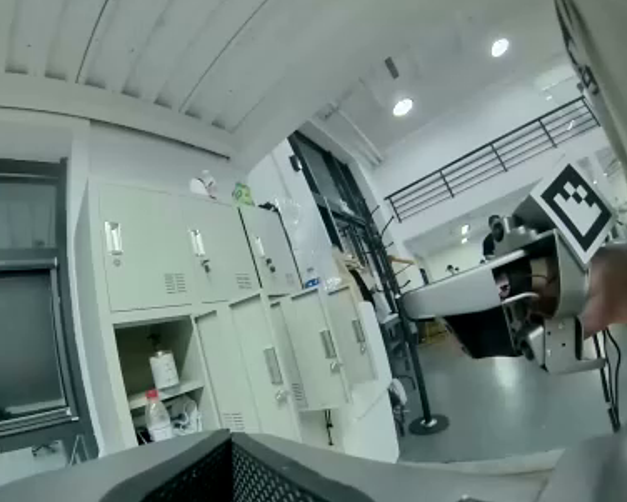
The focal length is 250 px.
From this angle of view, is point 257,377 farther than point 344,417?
No

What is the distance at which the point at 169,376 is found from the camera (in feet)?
1.802

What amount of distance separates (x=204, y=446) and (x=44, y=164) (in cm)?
188.8

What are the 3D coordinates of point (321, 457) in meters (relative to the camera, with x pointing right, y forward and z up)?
(0.007, 0.071, -0.070)

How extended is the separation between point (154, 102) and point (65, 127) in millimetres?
635

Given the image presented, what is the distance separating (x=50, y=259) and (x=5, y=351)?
532 mm

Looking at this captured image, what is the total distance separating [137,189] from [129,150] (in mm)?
855

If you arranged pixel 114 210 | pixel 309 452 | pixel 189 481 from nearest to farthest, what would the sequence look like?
pixel 189 481 < pixel 309 452 < pixel 114 210

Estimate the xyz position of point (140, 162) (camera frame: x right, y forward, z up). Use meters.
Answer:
(-0.984, 1.275, 0.587)

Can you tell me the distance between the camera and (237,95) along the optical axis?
1708 mm

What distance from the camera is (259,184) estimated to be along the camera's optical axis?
7.452ft

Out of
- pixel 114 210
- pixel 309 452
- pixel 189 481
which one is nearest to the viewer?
pixel 189 481

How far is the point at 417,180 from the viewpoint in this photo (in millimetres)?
6476

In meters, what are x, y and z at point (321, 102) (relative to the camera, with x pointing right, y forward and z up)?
(0.096, 1.753, 1.040)

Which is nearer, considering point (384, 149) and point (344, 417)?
point (344, 417)

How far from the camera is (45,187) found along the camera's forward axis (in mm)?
1010

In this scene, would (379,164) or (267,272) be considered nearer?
(267,272)

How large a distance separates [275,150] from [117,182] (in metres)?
2.427

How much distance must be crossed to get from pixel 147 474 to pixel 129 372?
38.83 inches

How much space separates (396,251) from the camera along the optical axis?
21.595 ft

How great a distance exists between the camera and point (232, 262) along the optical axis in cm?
90.5

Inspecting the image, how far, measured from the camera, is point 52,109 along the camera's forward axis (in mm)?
849

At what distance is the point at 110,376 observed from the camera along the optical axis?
400mm
